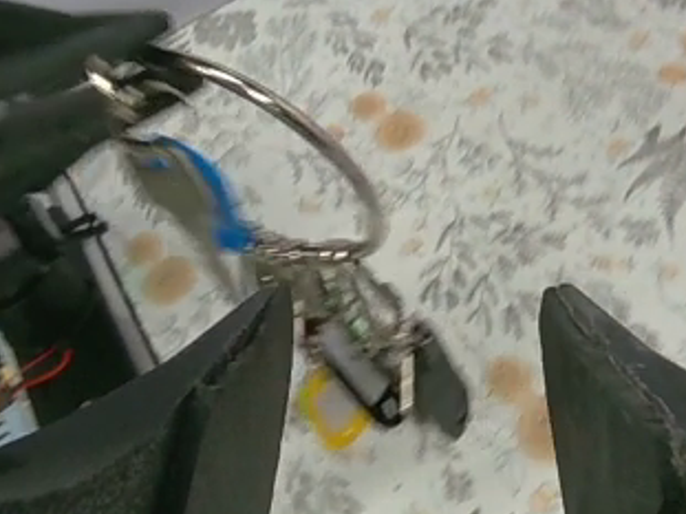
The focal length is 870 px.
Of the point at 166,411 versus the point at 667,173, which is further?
the point at 667,173

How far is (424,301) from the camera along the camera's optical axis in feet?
1.87

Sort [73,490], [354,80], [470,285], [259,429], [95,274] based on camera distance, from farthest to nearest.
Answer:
[354,80]
[95,274]
[470,285]
[259,429]
[73,490]

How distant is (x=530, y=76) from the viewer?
654 millimetres

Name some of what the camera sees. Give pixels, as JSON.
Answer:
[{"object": "keyring", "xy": [354, 343]}]

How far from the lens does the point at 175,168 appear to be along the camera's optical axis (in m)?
0.19

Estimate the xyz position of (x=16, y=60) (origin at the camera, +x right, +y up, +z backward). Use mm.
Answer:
(-68, 41, -185)

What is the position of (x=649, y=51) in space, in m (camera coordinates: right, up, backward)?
(0.235, 0.157, -0.635)

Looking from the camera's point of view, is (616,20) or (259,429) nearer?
(259,429)

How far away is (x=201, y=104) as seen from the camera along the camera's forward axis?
0.73 meters

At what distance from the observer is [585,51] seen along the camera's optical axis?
652mm

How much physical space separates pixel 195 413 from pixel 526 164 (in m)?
0.54

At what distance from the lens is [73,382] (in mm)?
599

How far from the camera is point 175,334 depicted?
616mm

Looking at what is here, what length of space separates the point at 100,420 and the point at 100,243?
602 mm

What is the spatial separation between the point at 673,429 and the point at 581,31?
0.63 metres

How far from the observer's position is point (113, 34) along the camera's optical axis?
188 millimetres

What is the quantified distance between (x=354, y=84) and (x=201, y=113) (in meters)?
0.13
